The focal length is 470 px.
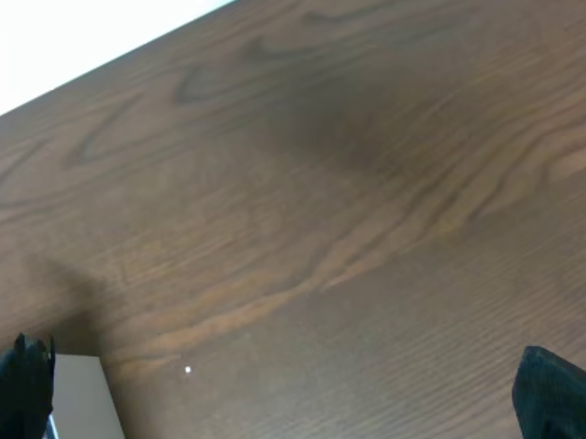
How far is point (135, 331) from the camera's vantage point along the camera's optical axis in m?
0.436

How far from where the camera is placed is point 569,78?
44.3 centimetres

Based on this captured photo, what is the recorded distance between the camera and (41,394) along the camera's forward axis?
0.305 ft

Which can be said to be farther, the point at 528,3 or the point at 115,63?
the point at 115,63

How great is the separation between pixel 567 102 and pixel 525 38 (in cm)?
7.9

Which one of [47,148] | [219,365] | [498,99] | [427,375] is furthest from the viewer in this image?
[47,148]

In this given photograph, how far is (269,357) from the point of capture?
16.10 inches

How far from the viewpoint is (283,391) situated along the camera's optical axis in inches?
15.68

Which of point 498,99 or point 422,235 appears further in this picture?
point 498,99

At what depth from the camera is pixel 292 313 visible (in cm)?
41.7

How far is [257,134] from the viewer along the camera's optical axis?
1.572 feet

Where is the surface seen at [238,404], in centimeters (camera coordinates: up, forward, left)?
(-15.7, 40.1, 4.6)

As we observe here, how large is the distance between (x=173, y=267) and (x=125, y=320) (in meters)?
0.066

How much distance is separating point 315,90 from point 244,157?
3.99 inches

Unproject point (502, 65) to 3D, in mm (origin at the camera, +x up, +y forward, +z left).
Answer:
(150, 458, -204)

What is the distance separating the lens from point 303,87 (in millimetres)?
487

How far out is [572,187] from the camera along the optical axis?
1.349 feet

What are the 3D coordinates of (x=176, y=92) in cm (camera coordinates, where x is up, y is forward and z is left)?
(14.1, 51.2, 12.9)

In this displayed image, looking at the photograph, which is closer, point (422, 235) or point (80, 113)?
point (422, 235)

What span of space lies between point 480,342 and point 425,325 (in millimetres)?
44

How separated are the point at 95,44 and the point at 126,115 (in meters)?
0.093

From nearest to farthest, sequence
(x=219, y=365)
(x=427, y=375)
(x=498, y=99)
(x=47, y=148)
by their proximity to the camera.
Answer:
(x=427, y=375), (x=219, y=365), (x=498, y=99), (x=47, y=148)

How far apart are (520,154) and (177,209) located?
0.327 metres
